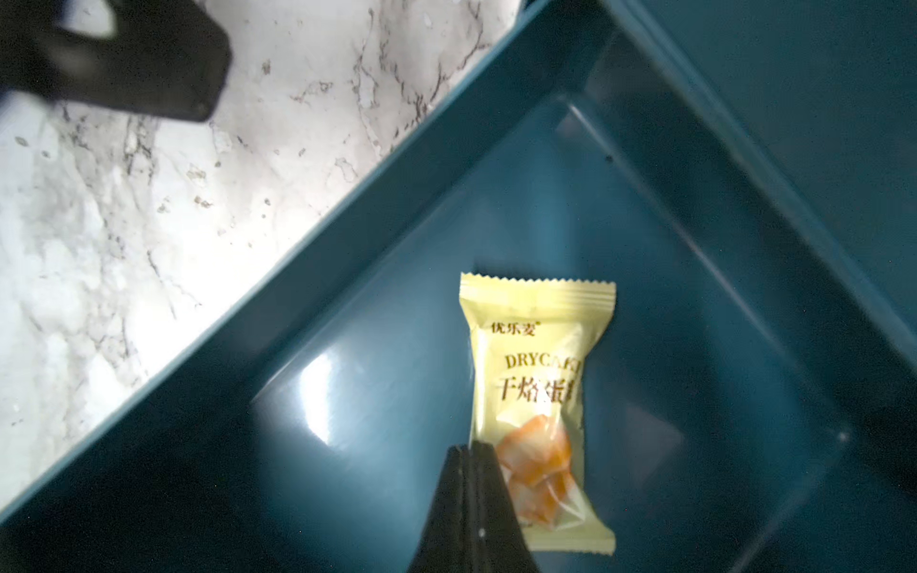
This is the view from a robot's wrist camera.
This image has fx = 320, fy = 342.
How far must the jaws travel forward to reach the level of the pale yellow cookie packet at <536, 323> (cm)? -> The pale yellow cookie packet at <536, 323> is 2.9 cm ahead.
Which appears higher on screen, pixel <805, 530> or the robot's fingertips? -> In the photo, the robot's fingertips appear higher than pixel <805, 530>.
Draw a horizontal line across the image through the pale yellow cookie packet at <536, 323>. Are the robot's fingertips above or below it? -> The robot's fingertips appear below the pale yellow cookie packet at <536, 323> in the image.
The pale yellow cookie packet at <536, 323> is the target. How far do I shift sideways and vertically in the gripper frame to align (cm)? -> The alignment correction needed for the pale yellow cookie packet at <536, 323> in the gripper's frame is 2.5 cm to the right and 2.8 cm up.
